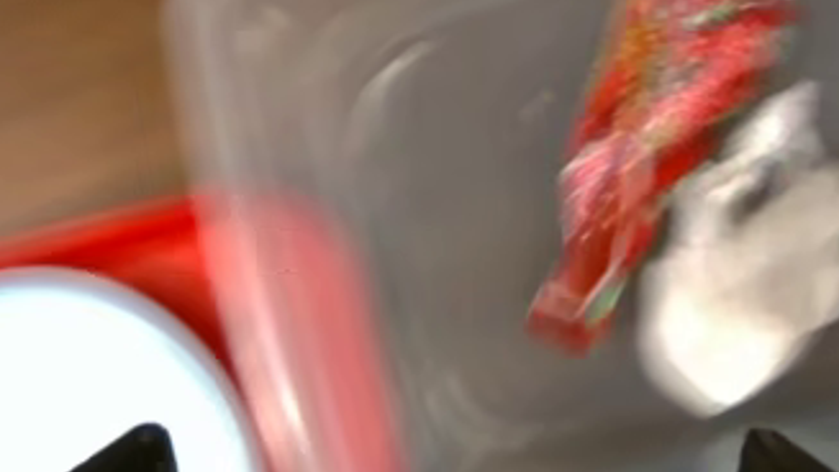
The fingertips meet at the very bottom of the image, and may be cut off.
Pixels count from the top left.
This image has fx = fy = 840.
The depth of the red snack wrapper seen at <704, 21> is 28.6 centimetres.
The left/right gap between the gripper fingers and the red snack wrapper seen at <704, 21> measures 8.5 centimetres to the right.
